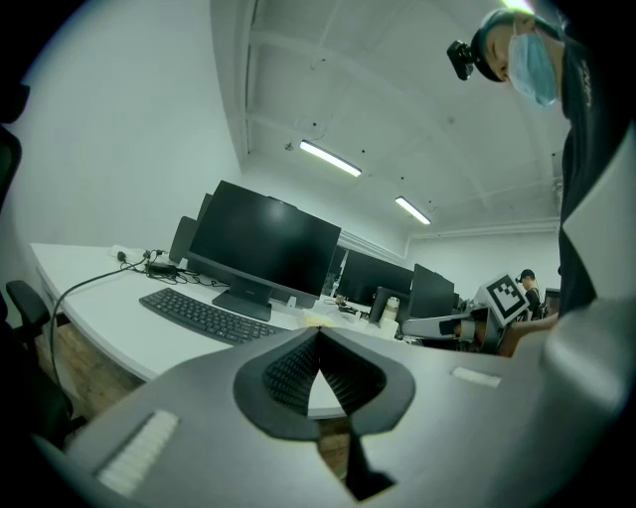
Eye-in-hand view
[INFO] distance between the spot at pixel column 324, row 135 and the keyboard located at column 205, row 316: 3.34 m
[INFO] the keyboard located at column 205, row 316 z-depth: 0.32 m
[INFO] depth to the spot at pixel column 381, row 131: 2.08 m
[INFO] the spot at pixel column 329, row 122 compared to the spot at pixel column 352, row 144, nearer: the spot at pixel column 329, row 122
